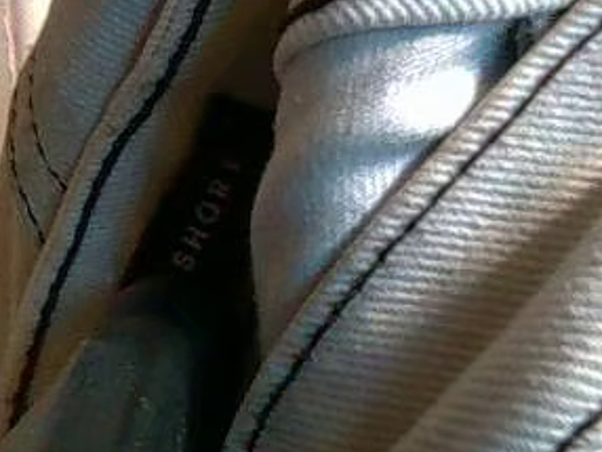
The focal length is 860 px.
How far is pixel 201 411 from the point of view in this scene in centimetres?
7.5

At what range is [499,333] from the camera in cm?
6.4

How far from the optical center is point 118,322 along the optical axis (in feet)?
0.272

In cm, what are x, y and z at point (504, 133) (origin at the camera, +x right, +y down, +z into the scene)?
(1.6, -0.7, 6.7)

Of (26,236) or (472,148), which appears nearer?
(472,148)

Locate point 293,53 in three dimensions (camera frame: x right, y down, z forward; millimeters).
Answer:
(-1, -15, 73)

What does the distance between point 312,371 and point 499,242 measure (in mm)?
18

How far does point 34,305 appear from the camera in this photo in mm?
95

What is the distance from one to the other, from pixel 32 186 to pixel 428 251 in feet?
0.179

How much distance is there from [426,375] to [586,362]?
0.040ft

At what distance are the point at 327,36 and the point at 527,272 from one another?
24mm

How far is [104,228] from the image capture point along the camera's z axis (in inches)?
3.66

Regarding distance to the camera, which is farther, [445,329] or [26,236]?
[26,236]

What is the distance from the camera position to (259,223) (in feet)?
0.245

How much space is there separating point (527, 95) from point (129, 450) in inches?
1.60

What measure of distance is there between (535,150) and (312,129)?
0.018 m

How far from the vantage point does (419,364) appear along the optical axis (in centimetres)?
6.5

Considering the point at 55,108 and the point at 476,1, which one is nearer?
the point at 476,1

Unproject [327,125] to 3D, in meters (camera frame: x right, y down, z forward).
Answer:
(0.002, -0.008, 0.069)

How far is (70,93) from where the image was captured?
93 mm

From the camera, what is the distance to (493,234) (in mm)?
66
